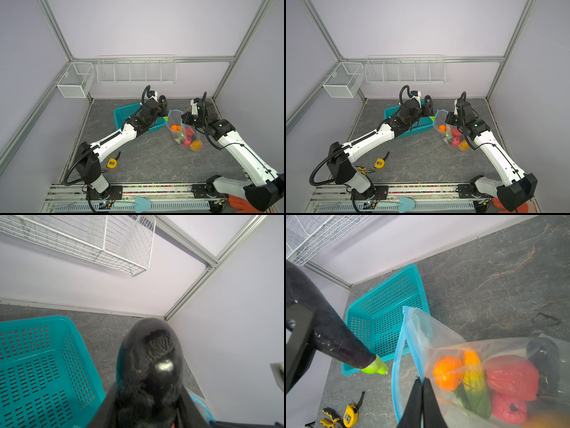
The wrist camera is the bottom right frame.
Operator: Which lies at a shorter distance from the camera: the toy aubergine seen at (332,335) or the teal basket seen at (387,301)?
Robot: The toy aubergine, I think.
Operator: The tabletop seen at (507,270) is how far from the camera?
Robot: Maybe 352 mm.
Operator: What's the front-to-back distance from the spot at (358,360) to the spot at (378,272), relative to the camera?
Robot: by 521 mm
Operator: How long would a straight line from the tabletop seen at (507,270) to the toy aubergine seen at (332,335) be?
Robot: approx 429 mm
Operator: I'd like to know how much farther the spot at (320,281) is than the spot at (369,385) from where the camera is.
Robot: That's about 184 mm.
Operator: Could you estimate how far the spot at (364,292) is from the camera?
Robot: It's roughly 658 mm from the lens.
